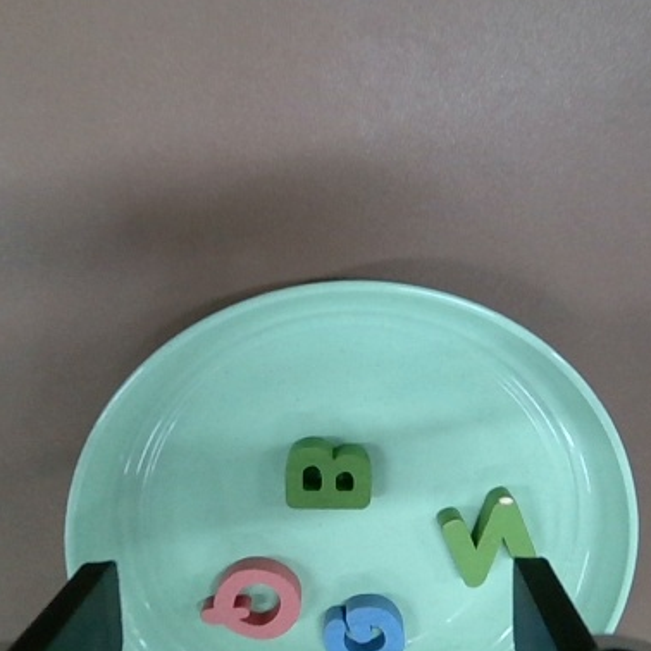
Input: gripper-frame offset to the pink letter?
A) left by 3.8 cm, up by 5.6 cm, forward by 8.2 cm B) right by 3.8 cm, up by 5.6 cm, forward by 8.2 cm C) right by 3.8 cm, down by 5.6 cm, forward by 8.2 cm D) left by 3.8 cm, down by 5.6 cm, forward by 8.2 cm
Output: D
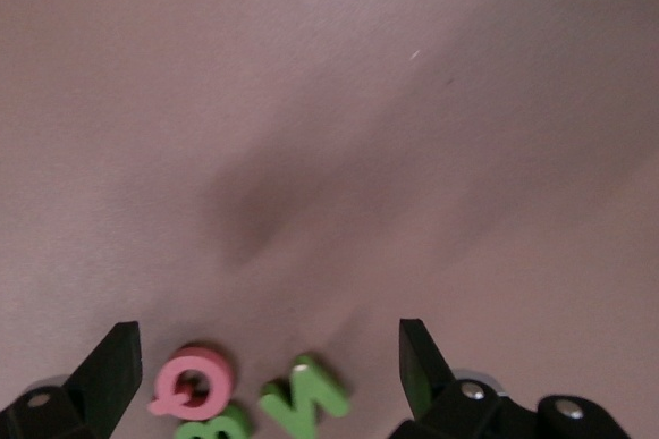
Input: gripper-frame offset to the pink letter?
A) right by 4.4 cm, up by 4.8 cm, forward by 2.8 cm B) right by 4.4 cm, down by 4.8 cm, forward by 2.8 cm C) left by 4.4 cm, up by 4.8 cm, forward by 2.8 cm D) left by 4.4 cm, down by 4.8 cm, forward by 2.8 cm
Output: D
